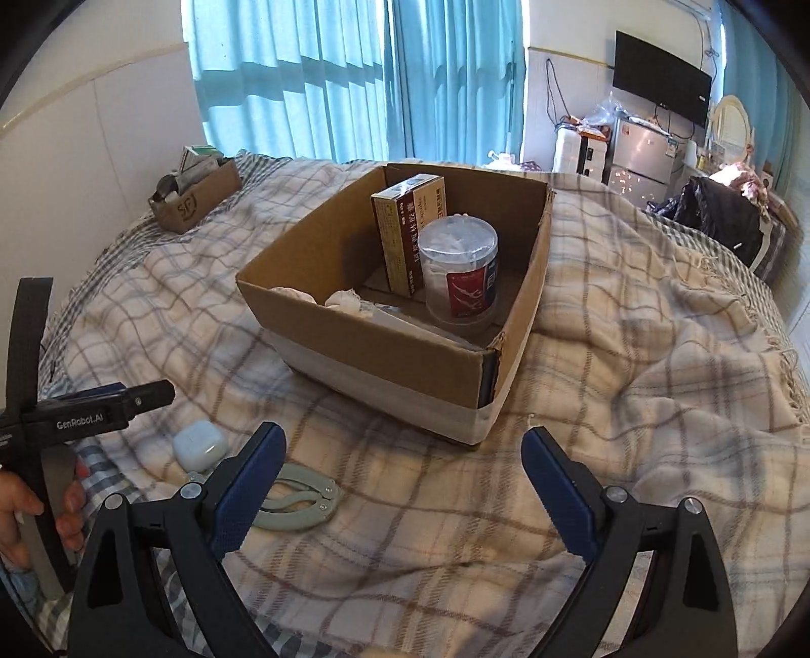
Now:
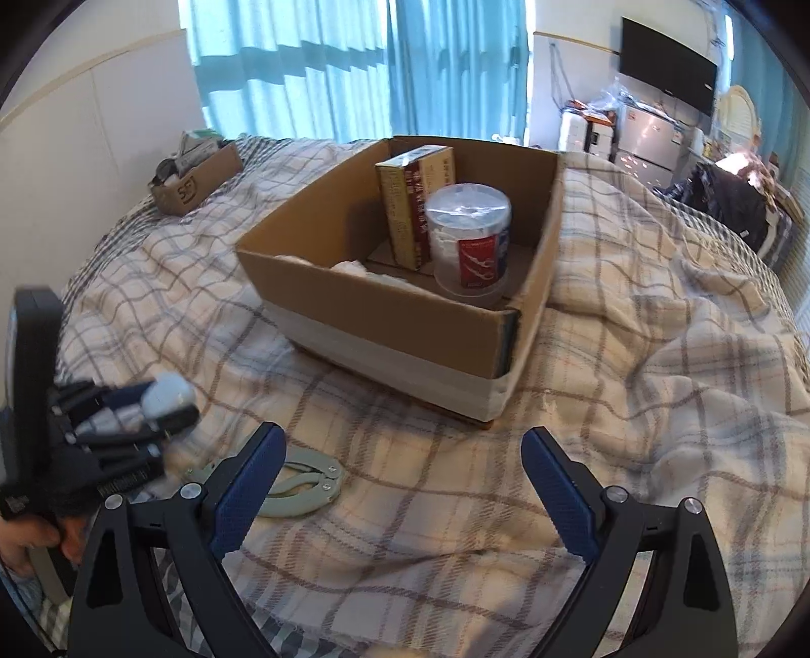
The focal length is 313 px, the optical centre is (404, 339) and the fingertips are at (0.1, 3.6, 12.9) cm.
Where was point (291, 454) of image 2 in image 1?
[289, 472]
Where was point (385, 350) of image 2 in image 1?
[378, 379]
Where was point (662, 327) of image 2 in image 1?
[648, 350]
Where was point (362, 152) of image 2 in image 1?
[358, 180]
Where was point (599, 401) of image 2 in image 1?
[582, 424]
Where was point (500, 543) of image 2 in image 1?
[486, 557]
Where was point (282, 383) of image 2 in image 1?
[282, 406]
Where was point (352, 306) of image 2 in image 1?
[348, 340]
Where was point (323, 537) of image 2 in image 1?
[320, 550]
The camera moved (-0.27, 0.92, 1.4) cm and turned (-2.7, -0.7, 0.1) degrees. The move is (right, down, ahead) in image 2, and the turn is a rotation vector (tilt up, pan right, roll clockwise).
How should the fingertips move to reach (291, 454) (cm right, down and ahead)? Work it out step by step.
Same point in image 1: (289, 472)
Lens distortion: too large to triangulate
Depth ≈ 19.2 cm
Right of the camera ≈ -7.6 cm
Down from the camera ≈ 7.8 cm
Offset = (right, down, depth) - fingertips = (-7.6, 7.8, 19.2) - (0.1, 3.6, 12.9) = (-7.7, 4.2, 6.3) cm
Between the fingers? no
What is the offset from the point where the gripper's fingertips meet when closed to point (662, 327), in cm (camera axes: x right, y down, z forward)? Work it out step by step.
Same point in image 1: (648, 350)
Lens distortion: too large to triangulate
Depth ≈ 21.3 cm
Right of the camera ≈ 23.6 cm
Down from the camera ≈ -1.1 cm
Offset = (right, down, depth) - fingertips = (23.6, -1.1, 21.3) - (0.1, 3.6, 12.9) = (23.5, -4.7, 8.4) cm
Between the fingers? no
